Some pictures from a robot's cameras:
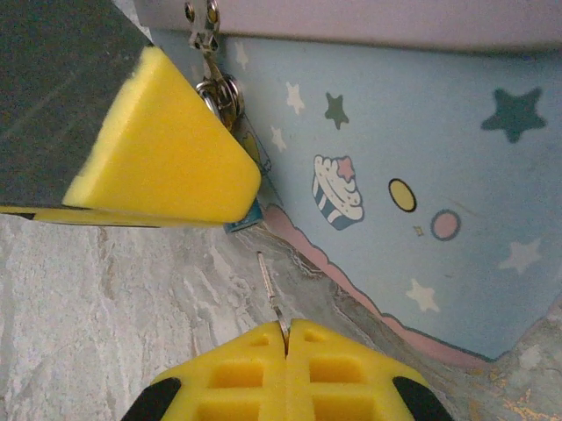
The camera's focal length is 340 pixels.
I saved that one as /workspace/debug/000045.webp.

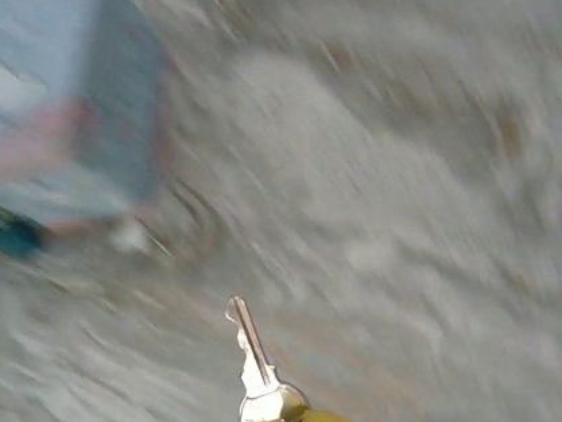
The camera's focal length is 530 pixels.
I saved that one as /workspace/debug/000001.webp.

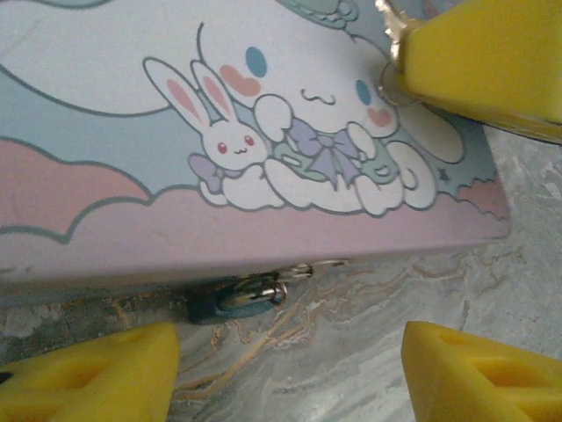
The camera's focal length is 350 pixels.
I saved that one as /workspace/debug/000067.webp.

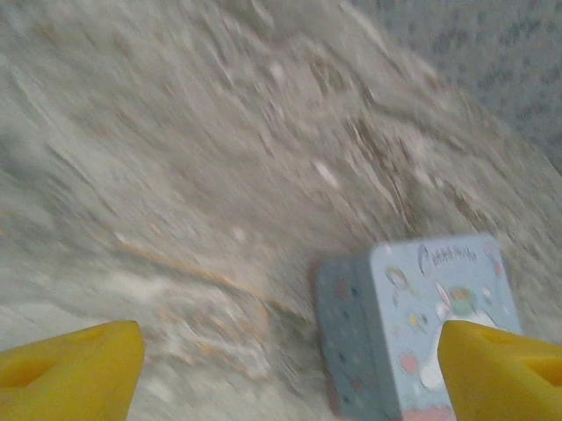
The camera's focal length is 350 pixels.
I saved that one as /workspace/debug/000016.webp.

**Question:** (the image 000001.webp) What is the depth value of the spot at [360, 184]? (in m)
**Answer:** 0.257

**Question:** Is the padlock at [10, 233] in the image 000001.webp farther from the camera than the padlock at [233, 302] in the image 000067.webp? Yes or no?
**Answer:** Yes.

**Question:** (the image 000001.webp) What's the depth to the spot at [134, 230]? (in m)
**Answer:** 0.292

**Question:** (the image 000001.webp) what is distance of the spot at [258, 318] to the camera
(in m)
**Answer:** 0.243

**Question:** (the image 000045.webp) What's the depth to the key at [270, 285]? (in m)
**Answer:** 0.180

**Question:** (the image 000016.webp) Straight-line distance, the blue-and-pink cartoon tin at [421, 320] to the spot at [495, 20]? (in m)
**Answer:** 0.434

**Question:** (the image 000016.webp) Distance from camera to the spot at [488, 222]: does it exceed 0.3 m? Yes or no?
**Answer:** Yes.

